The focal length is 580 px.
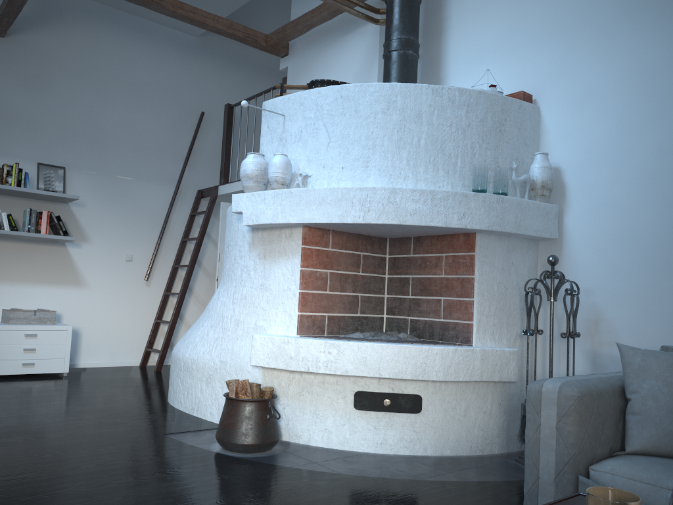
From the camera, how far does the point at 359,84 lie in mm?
3776

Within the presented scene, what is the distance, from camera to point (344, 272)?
13.1ft

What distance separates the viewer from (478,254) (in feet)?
12.1

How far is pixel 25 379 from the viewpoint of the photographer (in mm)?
5559

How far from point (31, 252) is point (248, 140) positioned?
315 centimetres

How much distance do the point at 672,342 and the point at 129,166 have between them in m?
5.97

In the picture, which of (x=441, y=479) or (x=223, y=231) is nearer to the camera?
(x=441, y=479)

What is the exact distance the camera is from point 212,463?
310 cm

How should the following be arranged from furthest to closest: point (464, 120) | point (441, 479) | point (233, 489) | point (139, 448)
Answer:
1. point (464, 120)
2. point (139, 448)
3. point (441, 479)
4. point (233, 489)

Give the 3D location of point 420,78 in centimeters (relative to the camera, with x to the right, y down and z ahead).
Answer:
(72, -148, 495)

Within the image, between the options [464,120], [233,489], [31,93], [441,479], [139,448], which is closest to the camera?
[233,489]

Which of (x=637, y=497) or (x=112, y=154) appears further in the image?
(x=112, y=154)

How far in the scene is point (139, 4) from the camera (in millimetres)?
5308

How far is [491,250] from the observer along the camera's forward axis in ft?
12.2

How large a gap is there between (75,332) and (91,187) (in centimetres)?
166

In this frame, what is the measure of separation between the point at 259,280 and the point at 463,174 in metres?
1.54

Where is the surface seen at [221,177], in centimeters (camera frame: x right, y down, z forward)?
(-142, -92, 715)

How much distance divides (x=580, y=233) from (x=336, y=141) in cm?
167

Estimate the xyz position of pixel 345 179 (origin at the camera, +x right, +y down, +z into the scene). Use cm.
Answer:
(6, -47, 375)

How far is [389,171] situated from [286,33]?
280 cm

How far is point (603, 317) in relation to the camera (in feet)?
11.7

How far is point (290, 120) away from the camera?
401 cm

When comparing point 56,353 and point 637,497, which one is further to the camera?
point 56,353
